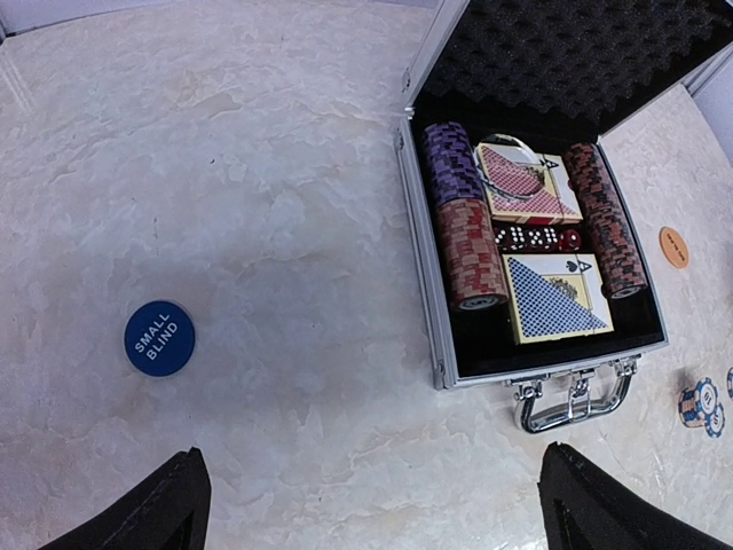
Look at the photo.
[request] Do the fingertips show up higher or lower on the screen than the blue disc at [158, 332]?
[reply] lower
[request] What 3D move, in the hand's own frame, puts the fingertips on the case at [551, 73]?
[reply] right: 14.2 cm, up: 11.1 cm and forward: 24.3 cm
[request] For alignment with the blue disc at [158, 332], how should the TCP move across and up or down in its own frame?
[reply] left: 13.3 cm and down: 4.8 cm
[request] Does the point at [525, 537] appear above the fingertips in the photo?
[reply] no
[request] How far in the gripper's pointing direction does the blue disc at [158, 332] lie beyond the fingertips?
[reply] around 13.1 cm
